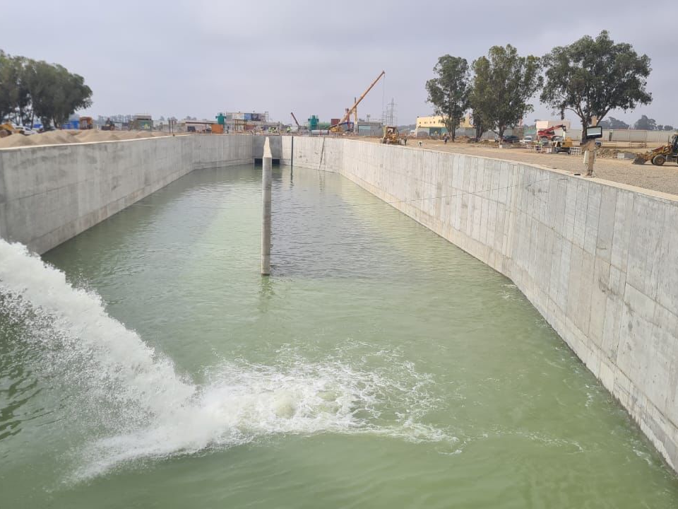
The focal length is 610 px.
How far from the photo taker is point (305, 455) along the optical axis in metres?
10.7

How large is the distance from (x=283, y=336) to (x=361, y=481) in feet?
22.2

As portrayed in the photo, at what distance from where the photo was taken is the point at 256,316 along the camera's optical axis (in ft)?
59.3

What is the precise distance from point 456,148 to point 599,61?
16.4 metres

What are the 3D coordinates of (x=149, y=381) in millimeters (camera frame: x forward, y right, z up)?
(12861, -4077, -2725)

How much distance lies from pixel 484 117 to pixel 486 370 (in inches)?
2316

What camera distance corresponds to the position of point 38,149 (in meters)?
23.8

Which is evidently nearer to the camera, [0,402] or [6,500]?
[6,500]

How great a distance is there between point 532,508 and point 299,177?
202 feet

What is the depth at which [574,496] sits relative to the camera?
10085 mm

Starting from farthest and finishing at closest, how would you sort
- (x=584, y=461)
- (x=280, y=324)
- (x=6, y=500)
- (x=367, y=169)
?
1. (x=367, y=169)
2. (x=280, y=324)
3. (x=584, y=461)
4. (x=6, y=500)

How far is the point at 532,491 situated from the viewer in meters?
10.2

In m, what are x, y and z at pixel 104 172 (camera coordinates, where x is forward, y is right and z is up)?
(34.00, -13.40, 4.65)

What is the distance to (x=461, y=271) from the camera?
80.4 feet

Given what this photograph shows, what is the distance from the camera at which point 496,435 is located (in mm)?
11822

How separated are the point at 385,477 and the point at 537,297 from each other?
1070cm

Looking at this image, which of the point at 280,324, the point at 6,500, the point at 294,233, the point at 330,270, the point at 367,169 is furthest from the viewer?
the point at 367,169

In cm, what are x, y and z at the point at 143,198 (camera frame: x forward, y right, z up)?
(4485, -1465, 421)

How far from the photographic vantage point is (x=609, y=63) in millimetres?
61441

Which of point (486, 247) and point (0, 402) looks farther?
point (486, 247)

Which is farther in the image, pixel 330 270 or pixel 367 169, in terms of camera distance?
pixel 367 169

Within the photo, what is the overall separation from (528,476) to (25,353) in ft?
38.1

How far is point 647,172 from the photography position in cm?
2640
